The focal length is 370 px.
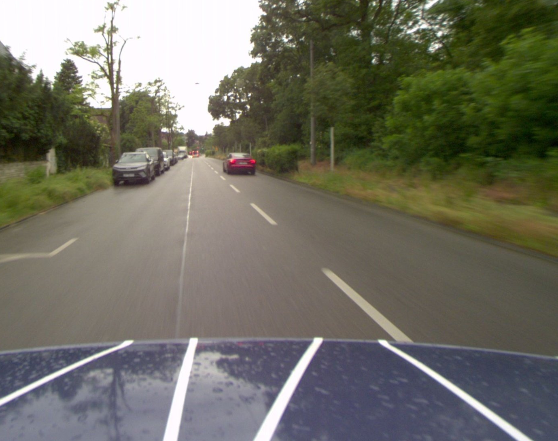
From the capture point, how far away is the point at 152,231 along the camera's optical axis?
25.0ft

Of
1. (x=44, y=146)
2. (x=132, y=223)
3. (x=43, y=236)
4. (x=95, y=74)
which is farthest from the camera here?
(x=95, y=74)

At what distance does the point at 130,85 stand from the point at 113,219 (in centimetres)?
1993

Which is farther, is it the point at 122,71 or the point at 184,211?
the point at 122,71

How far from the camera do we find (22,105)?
1149 centimetres

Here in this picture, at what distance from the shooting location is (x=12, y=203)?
8.17 m

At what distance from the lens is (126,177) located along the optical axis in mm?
16639

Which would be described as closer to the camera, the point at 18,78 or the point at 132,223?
the point at 132,223

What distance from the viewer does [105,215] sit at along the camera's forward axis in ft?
31.1

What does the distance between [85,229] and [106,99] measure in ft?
69.4

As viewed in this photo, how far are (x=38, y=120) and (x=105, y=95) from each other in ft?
25.7

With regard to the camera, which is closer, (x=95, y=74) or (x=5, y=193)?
(x=5, y=193)

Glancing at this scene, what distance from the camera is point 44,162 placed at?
17942 mm

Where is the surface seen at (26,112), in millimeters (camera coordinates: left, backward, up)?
(11221, -14015, 4609)

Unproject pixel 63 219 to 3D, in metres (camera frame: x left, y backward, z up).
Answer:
(5.56, -8.76, -0.09)

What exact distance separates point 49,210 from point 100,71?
56.6ft

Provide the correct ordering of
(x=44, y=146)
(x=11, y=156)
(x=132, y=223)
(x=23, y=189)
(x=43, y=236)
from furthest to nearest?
1. (x=44, y=146)
2. (x=11, y=156)
3. (x=23, y=189)
4. (x=132, y=223)
5. (x=43, y=236)

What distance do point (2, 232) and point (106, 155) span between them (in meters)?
28.3

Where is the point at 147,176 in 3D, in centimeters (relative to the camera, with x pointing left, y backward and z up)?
(639, -1714, 204)

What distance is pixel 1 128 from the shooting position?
12.3m

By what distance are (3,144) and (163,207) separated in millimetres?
8389

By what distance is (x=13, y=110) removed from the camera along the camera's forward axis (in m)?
11.5

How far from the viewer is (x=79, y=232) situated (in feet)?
24.6
